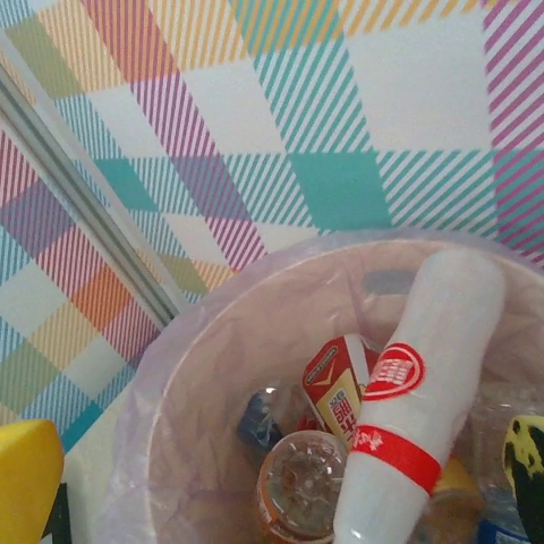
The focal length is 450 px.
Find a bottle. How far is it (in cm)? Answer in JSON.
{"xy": [424, 380], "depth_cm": 22.0}
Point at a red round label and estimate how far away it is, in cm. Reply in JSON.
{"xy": [399, 371], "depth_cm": 22.8}
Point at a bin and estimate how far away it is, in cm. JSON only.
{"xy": [183, 481], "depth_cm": 26.2}
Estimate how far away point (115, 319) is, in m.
0.80
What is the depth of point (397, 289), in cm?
35.1
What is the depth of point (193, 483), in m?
0.27
